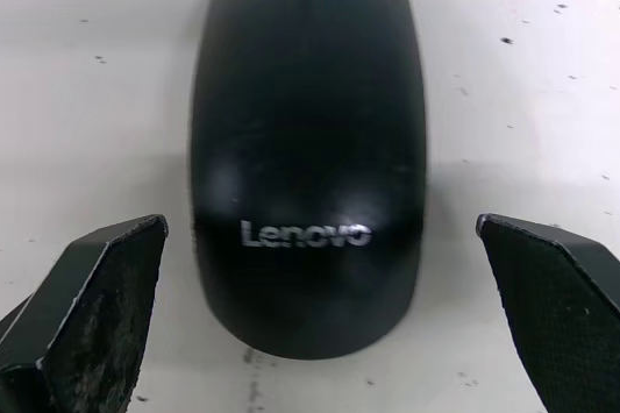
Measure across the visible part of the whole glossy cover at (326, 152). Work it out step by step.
Physical size ≈ 5.3 cm
Edges: (190, 152), (426, 152)
Apparent size = 426 - 190 = 236 px
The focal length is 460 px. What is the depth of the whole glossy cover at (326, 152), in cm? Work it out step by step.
Distance from the camera = focal length * physical size / apparent size = 460 * 5.3 / 236 = 10.3 cm
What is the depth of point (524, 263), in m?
0.083
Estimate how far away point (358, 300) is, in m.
0.093
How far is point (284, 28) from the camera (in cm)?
11.1
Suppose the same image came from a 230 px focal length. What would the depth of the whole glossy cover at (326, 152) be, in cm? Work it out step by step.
Distance from the camera = focal length * physical size / apparent size = 230 * 5.3 / 236 = 5.2 cm
